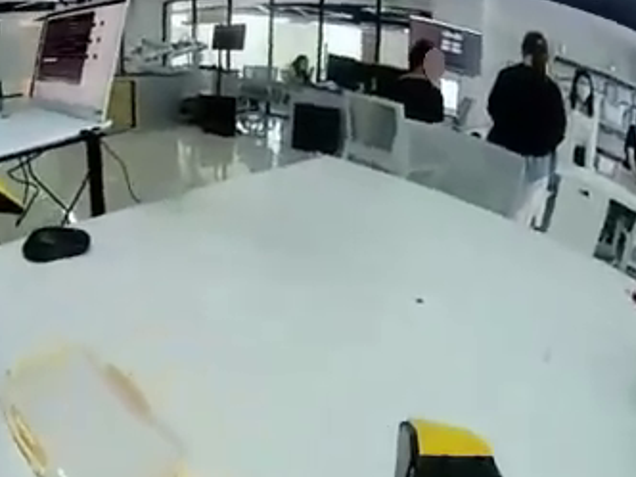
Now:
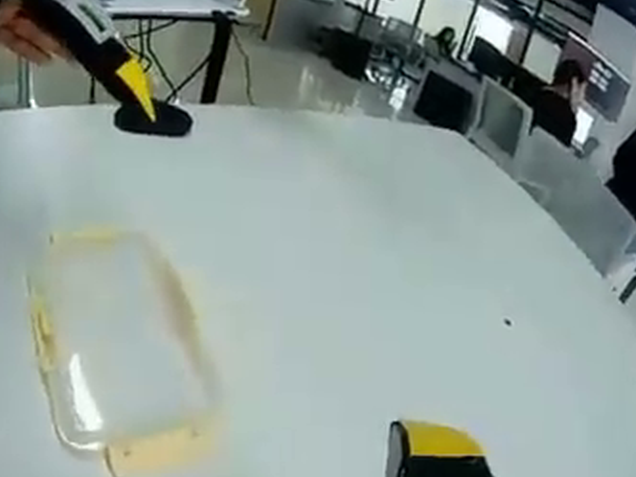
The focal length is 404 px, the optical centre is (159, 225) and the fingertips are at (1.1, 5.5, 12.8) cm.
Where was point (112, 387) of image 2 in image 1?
[99, 469]
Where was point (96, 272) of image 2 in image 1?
[55, 385]
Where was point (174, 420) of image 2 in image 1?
out of view
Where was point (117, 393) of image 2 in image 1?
[105, 472]
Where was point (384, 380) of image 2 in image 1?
[335, 392]
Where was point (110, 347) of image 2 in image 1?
[87, 440]
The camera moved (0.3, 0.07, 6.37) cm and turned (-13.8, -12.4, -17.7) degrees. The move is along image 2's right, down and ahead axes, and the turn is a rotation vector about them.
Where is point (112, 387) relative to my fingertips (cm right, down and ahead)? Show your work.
Same point in image 1: (99, 469)
Lens distortion: too large to triangulate
Estimated depth ≈ 24.1 cm
Right of the camera ≈ -3.0 cm
Down from the camera ≈ 10.3 cm
From the fingertips = (right, down, depth) - fingertips = (-3.0, 10.3, 24.1) - (1.1, 5.5, 12.8) = (-4.1, 4.8, 11.3) cm
If I closed now, would that point be between the fingertips? no
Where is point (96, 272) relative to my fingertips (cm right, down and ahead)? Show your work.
Same point in image 1: (55, 385)
Lens distortion: too large to triangulate
Estimated depth ≈ 31.6 cm
Right of the camera = (x - centre x) × depth / focal length = (96 - 159) × 31.6 / 404 = -4.9 cm
Down from the camera = (y - centre y) × depth / focal length = (272 - 225) × 31.6 / 404 = 3.7 cm
From the fingertips = (right, down, depth) - fingertips = (-4.9, 3.7, 31.6) - (1.1, 5.5, 12.8) = (-6.0, -1.8, 18.8) cm
If I closed now, would that point be between the fingertips? no
